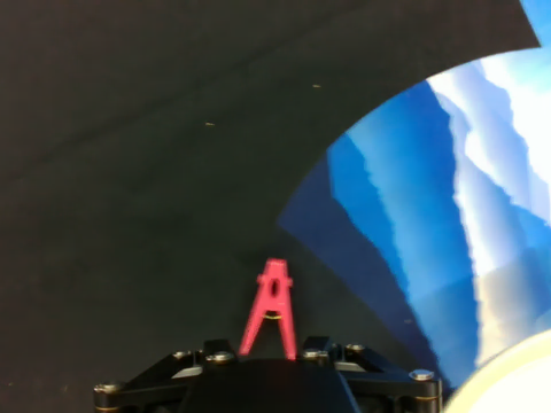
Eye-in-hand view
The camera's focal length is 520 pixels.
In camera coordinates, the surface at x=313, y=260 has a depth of 29 centimeters.
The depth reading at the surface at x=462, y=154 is 29 centimeters.
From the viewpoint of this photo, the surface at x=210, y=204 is 29 centimeters away.
